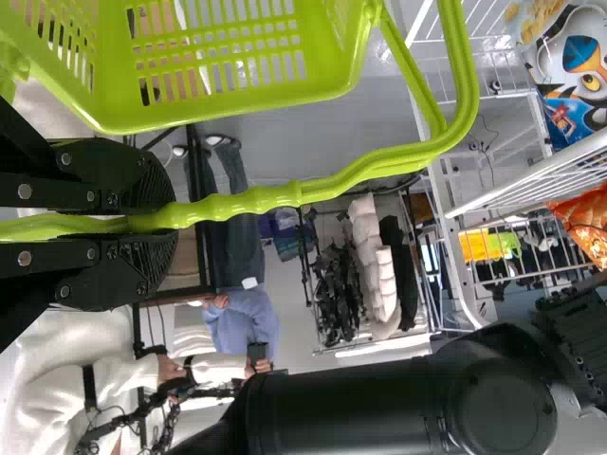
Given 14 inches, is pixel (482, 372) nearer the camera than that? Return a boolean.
True
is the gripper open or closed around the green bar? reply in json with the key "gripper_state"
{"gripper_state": "closed"}
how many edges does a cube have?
12 edges
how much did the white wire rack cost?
can't tell from the photo
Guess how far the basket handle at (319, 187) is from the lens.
8.0 inches
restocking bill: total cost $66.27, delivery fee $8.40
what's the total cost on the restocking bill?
$66.27
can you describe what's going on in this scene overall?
a robot is working in a room with white wire racks and a bright green shopping basket or cart up close. the view is turned on its side, and a couple of people are in the background, at least one of them holding some equipment. there's also some clothing or fabric hanging on a rack behind.
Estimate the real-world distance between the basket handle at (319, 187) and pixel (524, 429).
8.6 inches
